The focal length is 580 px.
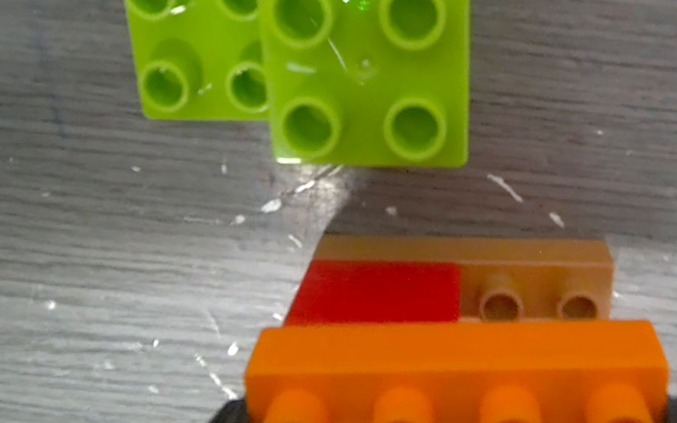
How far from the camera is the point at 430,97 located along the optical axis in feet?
0.266

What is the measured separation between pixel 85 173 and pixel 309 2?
79 millimetres

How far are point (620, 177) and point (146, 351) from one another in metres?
0.118

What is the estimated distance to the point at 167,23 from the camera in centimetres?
10.6

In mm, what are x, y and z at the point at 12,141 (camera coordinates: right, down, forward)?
(-67, -16, 142)

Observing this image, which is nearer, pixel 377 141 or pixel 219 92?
pixel 377 141

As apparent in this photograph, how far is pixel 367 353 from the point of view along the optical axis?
0.090m

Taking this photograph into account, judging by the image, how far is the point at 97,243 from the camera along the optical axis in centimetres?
14.9

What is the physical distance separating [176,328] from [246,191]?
40mm

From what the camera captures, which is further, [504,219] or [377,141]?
[504,219]

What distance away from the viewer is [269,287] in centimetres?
14.3

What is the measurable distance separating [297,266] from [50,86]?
0.062 m

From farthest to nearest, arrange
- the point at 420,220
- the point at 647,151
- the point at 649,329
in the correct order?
the point at 420,220 → the point at 647,151 → the point at 649,329

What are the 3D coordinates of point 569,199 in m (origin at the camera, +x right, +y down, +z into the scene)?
(0.048, -0.002, 0.114)

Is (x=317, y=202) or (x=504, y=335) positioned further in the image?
(x=317, y=202)

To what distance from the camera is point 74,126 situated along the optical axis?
137 millimetres

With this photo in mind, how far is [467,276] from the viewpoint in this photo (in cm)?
11.6

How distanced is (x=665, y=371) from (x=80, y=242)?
12.5cm

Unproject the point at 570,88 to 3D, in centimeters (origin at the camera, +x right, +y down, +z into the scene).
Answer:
(4.5, -2.2, 10.4)

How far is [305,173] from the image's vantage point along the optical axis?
0.418 ft

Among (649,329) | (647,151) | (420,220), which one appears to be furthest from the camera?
(420,220)

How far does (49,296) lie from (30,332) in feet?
0.040

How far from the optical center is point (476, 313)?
116 millimetres
